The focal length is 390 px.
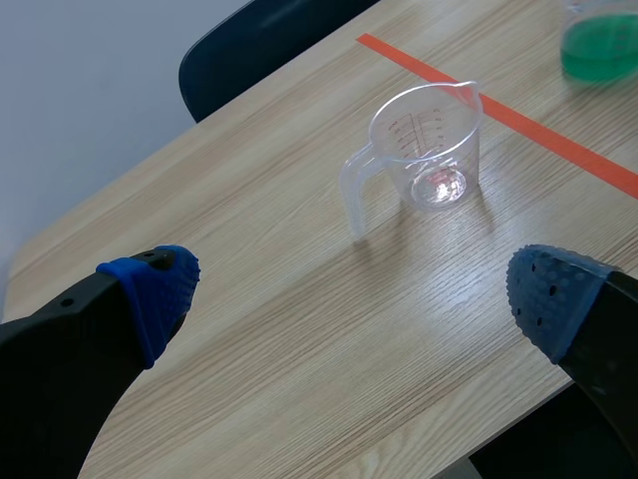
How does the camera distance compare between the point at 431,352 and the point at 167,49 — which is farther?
the point at 167,49

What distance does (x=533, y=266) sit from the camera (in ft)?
0.300

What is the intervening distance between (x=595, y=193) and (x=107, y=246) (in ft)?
1.876

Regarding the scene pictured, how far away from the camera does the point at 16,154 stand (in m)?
0.644

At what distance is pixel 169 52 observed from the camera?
3.231ft

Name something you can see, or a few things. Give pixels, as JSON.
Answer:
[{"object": "empty beaker", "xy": [428, 150]}]

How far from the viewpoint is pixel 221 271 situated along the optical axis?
43.3 cm

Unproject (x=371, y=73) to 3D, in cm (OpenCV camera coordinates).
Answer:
(6.8, -24.1, 54.1)

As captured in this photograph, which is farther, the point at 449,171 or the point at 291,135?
the point at 291,135

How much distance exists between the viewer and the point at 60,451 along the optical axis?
0.071 metres

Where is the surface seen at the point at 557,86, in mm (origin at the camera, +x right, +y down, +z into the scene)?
(244, -167, 402)

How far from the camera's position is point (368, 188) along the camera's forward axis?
42.0 centimetres

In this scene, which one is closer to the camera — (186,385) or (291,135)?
(186,385)

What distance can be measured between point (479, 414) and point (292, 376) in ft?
0.489

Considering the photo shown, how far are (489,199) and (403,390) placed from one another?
0.620 ft

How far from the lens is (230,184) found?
51.7 cm

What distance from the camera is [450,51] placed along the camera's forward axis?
1.650 ft

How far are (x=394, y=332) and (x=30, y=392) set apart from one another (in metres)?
0.282
